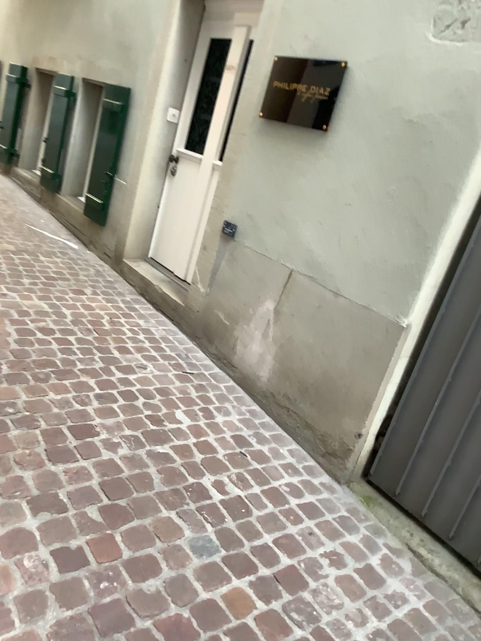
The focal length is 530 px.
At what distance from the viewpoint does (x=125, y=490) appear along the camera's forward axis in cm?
185

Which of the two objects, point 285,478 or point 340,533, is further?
point 285,478

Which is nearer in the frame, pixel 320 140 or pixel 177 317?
pixel 320 140

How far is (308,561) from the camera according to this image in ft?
5.95

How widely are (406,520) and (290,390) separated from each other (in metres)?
0.76

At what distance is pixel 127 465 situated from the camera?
78.3 inches

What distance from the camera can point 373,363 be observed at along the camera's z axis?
222cm

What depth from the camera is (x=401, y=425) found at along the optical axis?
2.25 m

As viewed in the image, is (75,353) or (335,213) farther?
(75,353)

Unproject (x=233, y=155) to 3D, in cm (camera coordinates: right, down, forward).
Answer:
(-4, -87, 291)

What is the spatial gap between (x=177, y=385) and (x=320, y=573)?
1192 millimetres

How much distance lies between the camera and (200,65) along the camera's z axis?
362 centimetres

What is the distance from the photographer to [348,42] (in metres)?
2.39

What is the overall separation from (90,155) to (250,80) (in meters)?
1.76

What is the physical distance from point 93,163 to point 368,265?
2.69m

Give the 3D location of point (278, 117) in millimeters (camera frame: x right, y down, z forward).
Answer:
(191, -978, 2652)

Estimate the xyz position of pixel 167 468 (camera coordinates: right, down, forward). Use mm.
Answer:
(-277, 597, 2049)

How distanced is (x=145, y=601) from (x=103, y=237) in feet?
10.4

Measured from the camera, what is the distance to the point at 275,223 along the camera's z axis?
8.89 feet

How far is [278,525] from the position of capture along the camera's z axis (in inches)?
76.3

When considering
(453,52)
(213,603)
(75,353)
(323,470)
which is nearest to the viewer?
(213,603)

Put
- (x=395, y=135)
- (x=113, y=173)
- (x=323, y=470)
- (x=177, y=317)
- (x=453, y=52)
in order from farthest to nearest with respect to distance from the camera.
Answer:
(x=113, y=173) > (x=177, y=317) > (x=323, y=470) > (x=395, y=135) > (x=453, y=52)

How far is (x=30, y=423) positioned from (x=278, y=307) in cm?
127
